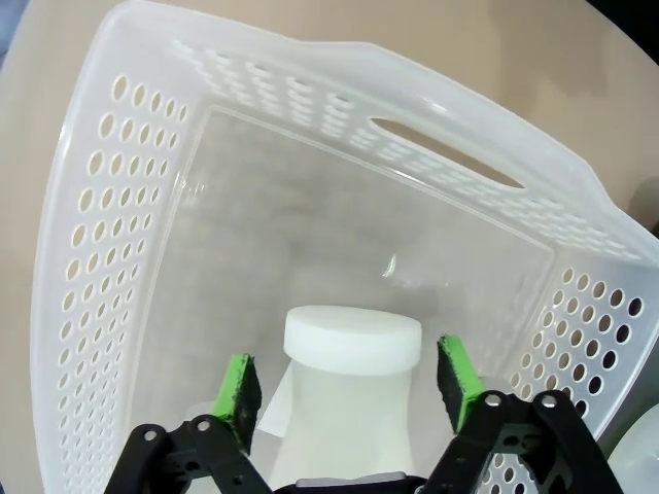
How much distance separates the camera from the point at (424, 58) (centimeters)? 15 centimeters
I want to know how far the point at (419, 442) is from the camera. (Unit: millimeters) 196 millimeters
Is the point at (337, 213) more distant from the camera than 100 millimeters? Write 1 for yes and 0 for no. 1
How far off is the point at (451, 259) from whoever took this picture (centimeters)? 17 centimeters
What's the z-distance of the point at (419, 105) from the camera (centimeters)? 8 centimeters
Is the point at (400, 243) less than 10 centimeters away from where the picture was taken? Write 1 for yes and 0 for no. 0
